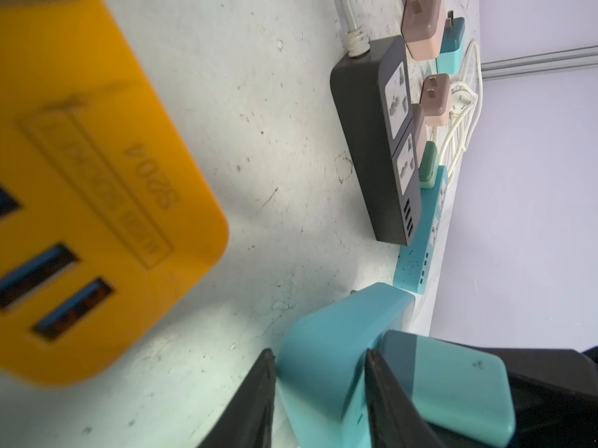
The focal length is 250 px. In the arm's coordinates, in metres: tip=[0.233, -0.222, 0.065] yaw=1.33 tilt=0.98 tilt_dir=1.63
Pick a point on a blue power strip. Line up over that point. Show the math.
Blue power strip: at (416, 255)
Spot straight below the gripper: (322, 366)
Gap right in the picture ≈ 0.242 m
Gap up in the picture ≈ -0.037 m, after correcting for the viewing angle (in raw pixels, the point is above the landing spot)
Picture right, in the arm's axes = (cos(yaw), sin(yaw)) = (cos(1.33), sin(1.33)) = (0.238, 0.971)
Picture up, in the arm's axes = (-sin(yaw), cos(yaw)) = (-0.971, 0.238)
Move = gap right · picture right + gap up · picture up = 0.242 · (0.238, 0.971) + (-0.037) · (-0.971, 0.238) = (0.094, 0.226) m
New position = tip + move = (0.233, -0.222) + (0.094, 0.226) = (0.327, 0.004) m
Distance to move = √(0.094² + 0.226²) = 0.245 m
Lined up to begin with (within 0.02 m)? 0.245 ≥ 0.02, so no
